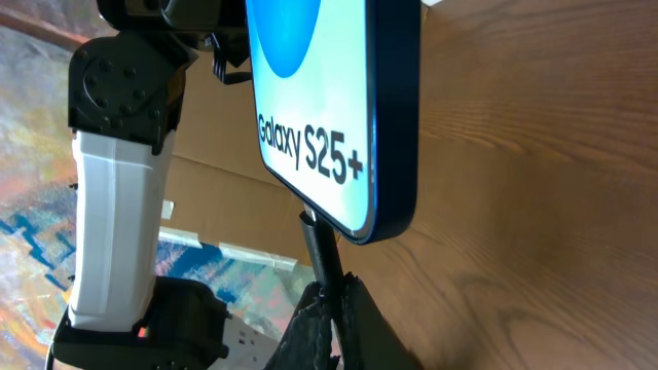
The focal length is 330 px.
is point <608, 196> more distant from the lens than point <189, 246>
(yes/no)
No
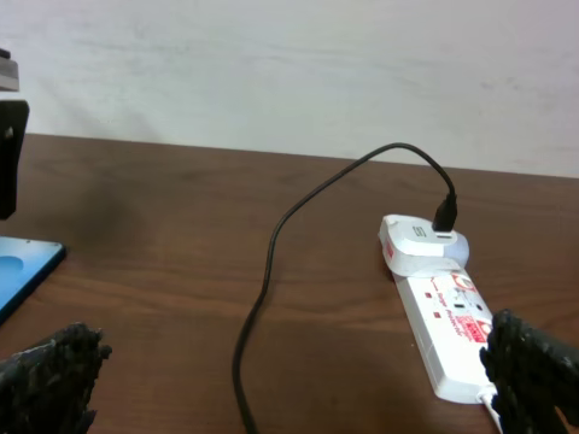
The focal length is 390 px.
is point <10, 258> more distant from the lens than point <515, 376>
(yes/no)
Yes
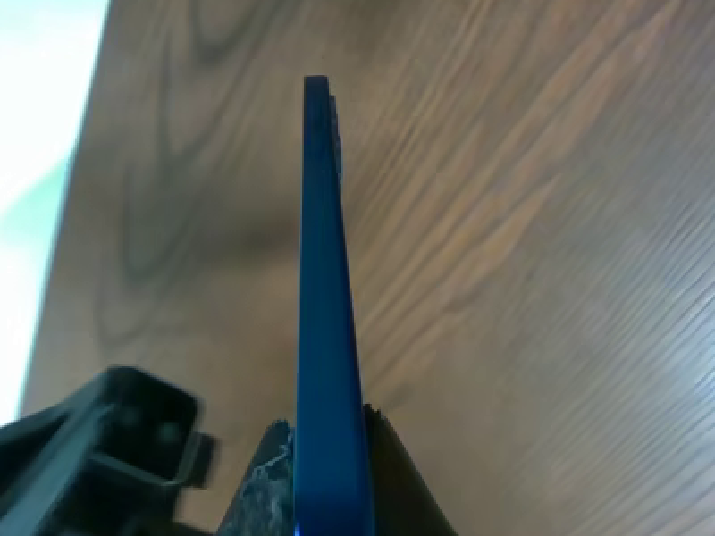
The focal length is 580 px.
is point <383, 25> more distant from the lens than point <344, 381>
(yes/no)
Yes
